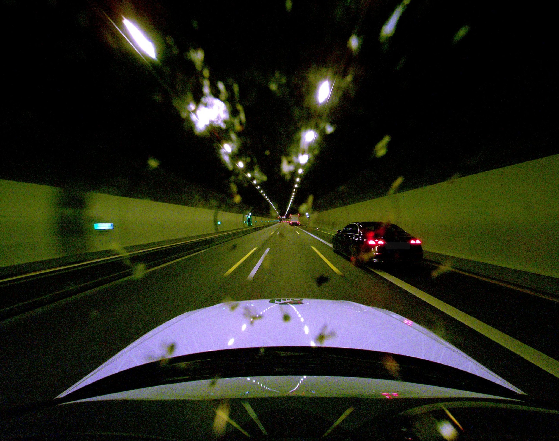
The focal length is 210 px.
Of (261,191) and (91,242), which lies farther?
(261,191)

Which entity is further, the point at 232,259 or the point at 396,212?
the point at 396,212

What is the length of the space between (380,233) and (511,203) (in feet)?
13.6

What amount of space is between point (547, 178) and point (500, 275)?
2.69m

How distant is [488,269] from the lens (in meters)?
6.09

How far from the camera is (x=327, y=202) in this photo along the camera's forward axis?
29865mm

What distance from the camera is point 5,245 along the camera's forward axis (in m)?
7.40

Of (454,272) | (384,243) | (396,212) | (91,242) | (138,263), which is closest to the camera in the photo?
(384,243)

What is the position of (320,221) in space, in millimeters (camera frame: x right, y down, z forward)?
(7264, 447, 40993)

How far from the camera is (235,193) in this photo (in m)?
32.8

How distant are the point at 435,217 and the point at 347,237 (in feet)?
15.8

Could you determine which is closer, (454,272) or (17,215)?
(454,272)

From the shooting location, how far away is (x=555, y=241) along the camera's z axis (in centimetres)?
519

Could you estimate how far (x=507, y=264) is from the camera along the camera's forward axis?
20.2 ft

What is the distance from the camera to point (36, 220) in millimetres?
8460

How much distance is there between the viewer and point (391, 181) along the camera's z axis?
1217 centimetres

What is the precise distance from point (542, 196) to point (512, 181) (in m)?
0.78

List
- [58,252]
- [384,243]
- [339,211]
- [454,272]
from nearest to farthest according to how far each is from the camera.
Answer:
[384,243]
[454,272]
[58,252]
[339,211]

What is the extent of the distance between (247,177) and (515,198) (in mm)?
25619

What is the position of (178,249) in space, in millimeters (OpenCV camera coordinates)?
(-4590, 1312, 9107)

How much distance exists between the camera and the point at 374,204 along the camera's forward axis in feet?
51.1

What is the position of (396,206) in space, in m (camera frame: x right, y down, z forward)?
(6.82, -0.76, 12.63)

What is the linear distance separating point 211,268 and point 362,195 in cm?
1413
